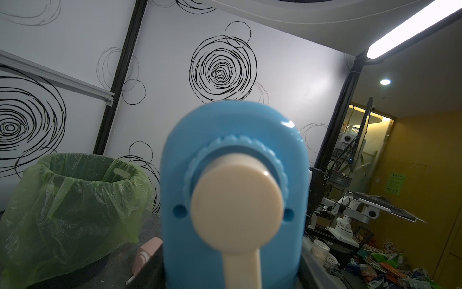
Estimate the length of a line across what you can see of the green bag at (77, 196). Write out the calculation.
True span ≈ 26.9 cm
Opposite edges: (77, 153), (77, 270)
Span in pixels = 270 - 153 = 117 px
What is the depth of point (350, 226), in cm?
116.3
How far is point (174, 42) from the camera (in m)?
0.774
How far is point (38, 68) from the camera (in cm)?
46.7
